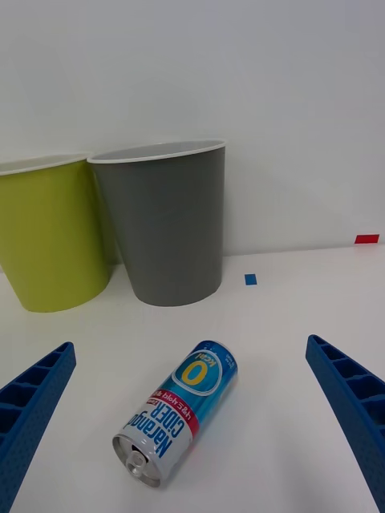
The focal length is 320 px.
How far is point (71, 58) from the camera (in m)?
0.51
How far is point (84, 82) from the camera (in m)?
0.52
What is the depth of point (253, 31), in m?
0.48
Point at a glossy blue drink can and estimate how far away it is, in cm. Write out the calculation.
Location: (176, 421)
Opposite edges: (129, 471), (232, 356)
Size in the image = √((232 - 129)² + (471 - 356)²) = 154 px
Real size ≈ 13.6 cm
Depth = focal length × real size / size in the image = 320 × 13.6 / 154 = 28.3 cm
